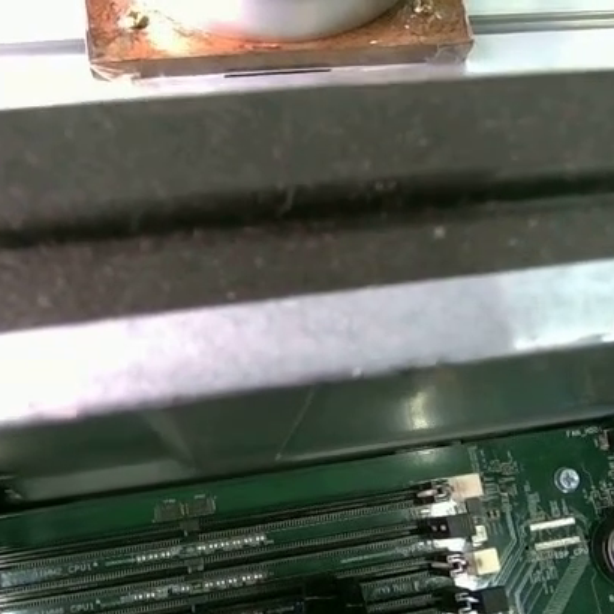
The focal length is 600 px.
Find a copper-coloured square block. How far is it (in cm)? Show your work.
Pixel: (137, 41)
Opposite edges: (89, 39), (470, 39)
Size in the image = 470 - 89 = 381 px
True size ≈ 15.5 cm
Distance from the camera = focal length × true size / size in the image = 600 × 15.5 / 381 = 24.4 cm
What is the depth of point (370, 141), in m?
0.035
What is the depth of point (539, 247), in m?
0.036
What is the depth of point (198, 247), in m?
0.034
